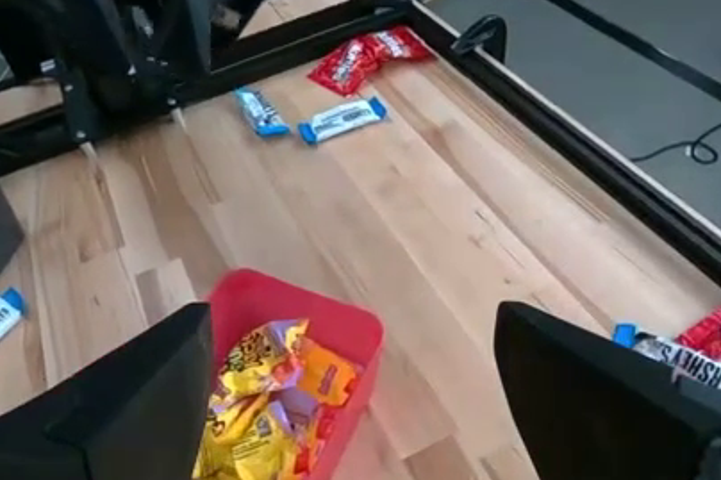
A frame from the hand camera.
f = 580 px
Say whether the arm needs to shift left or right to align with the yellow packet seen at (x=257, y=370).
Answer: left
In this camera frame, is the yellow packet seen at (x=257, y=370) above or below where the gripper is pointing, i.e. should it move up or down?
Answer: down
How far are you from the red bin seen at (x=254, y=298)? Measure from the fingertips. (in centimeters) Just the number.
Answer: 32.7
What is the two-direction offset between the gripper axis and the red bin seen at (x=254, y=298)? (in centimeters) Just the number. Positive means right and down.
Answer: (-5.0, 14.6)
